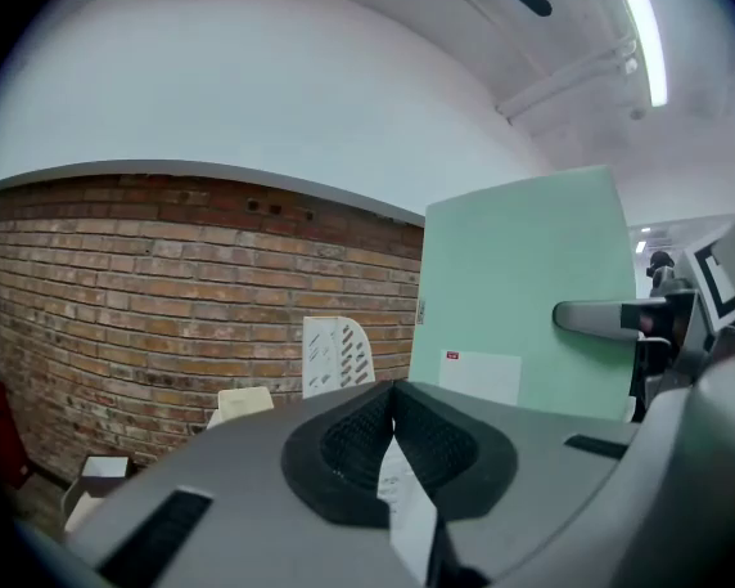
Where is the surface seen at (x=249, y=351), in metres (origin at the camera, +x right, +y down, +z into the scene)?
(-0.374, 0.183, 0.564)

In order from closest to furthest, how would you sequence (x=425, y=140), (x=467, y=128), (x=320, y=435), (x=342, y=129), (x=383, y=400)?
(x=320, y=435), (x=383, y=400), (x=342, y=129), (x=425, y=140), (x=467, y=128)

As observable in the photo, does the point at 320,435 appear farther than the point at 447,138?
No

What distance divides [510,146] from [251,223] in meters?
1.88

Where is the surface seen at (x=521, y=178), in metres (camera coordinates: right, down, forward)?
(1.187, -0.919, 1.097)

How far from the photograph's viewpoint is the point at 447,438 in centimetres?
6.3

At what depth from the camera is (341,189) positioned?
544 mm

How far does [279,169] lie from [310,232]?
22.7cm

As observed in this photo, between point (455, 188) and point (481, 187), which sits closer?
point (455, 188)

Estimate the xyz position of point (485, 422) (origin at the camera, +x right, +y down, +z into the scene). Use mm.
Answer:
(44, 50, 58)

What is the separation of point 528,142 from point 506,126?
55.8 cm

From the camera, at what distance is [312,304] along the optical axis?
64.8 centimetres

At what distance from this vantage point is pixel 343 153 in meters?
0.54

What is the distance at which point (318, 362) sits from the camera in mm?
327

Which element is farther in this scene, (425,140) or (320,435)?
(425,140)

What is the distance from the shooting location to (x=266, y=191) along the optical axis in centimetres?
57.7

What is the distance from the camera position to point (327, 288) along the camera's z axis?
668 millimetres

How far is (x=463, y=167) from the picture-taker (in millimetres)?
784

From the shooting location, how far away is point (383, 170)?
59.9 centimetres

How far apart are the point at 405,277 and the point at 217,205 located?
73.5cm

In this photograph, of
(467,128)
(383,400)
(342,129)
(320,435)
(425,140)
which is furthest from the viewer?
(467,128)

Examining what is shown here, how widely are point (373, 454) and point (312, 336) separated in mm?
275

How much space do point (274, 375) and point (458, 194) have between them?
1025 millimetres
